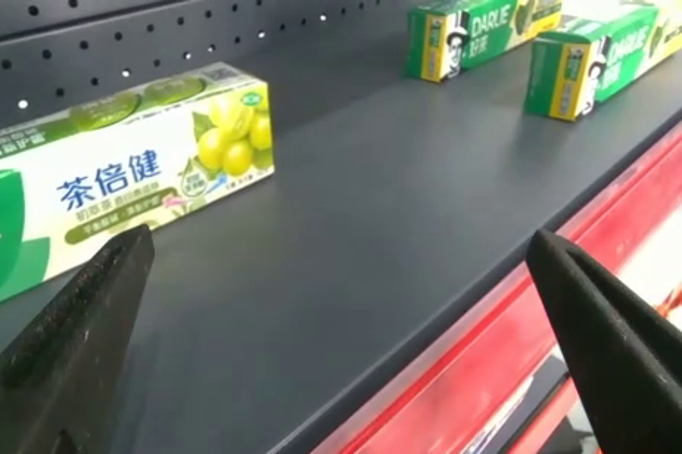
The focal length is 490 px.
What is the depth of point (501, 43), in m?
0.388
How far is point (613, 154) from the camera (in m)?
0.270
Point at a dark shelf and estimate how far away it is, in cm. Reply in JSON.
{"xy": [389, 251], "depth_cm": 21.7}
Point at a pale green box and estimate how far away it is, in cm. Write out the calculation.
Pixel: (22, 207)
Endpoints: (12, 127), (65, 271)
Apparent span = √((65 - 12)² + (271 - 127)²) = 153 px
Actual span ≈ 6.2 cm
Depth = focal length · actual span / apparent span = 490 · 6.2 / 153 = 19.9 cm
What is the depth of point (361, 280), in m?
0.205
